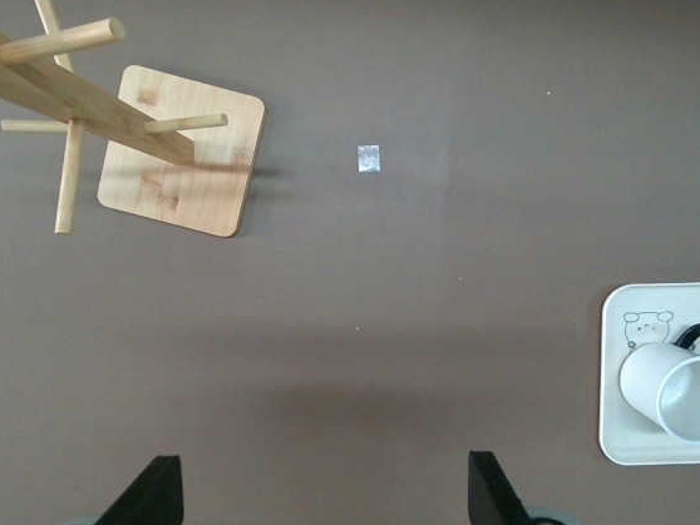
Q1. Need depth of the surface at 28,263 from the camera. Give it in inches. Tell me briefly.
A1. From where the picture was taken, the surface at 28,263 is about 22.3 inches away.

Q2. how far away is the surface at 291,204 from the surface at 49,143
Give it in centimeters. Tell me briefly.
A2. Measured in 3D, the distance from the surface at 49,143 to the surface at 291,204 is 28.3 centimeters.

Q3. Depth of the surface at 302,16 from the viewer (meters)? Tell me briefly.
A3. The estimated depth of the surface at 302,16 from the camera is 0.547 meters.

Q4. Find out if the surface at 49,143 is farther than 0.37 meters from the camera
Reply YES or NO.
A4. YES

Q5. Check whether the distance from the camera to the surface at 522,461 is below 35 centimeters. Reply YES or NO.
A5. NO

